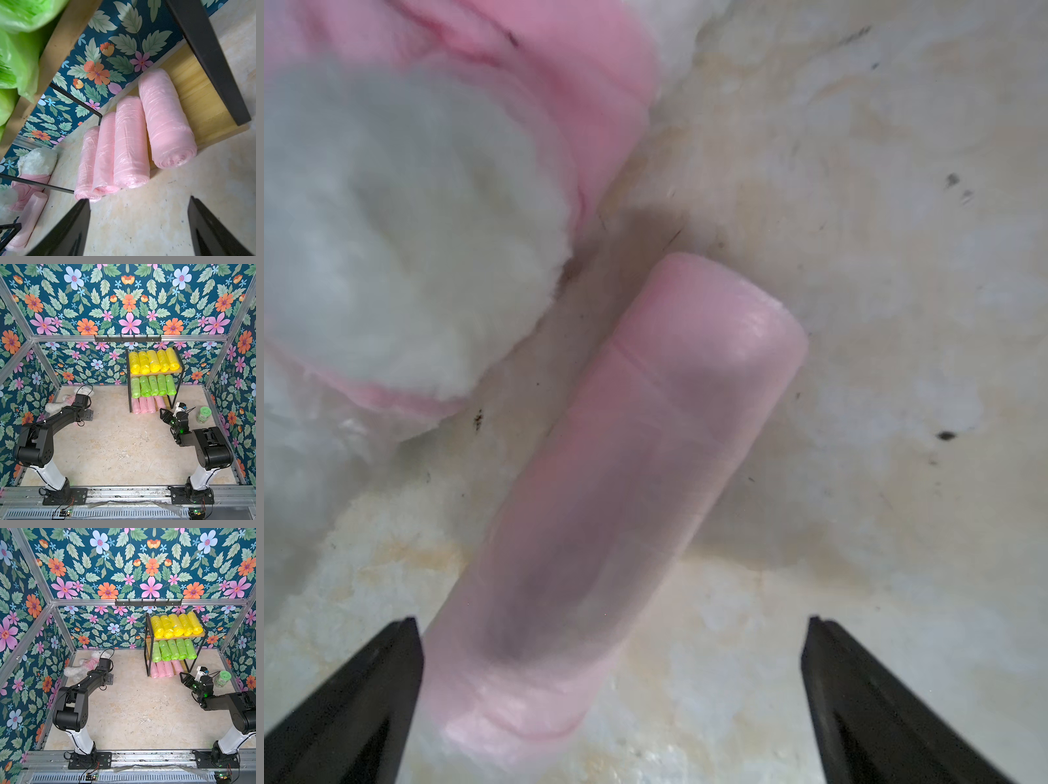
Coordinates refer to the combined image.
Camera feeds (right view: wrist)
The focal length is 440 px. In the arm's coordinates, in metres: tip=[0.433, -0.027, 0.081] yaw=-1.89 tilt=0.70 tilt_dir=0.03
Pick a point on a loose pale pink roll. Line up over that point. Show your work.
Loose pale pink roll: at (609, 488)
Going straight down, the gripper lands at: (647, 607)
Error right in the image ~ -0.008 m
Error up in the image ~ 0.030 m
Image right, in the arm's axes = (cos(yaw), sin(yaw)) = (cos(-1.89), sin(-1.89)) = (-0.314, -0.949)
Image up, in the arm's axes = (-sin(yaw), cos(yaw)) = (0.949, -0.314)
Move = error right * image right + error up * image up = -0.008 * (-0.314, -0.949) + 0.030 * (0.949, -0.314) = (0.031, -0.002) m
New position = tip + move = (0.433, -0.027) + (0.031, -0.002) = (0.464, -0.029) m
Length of the move = sqrt(0.031**2 + (-0.002)**2) = 0.031 m
Already lined up (within 0.02 m)? 0.031 >= 0.02, so no
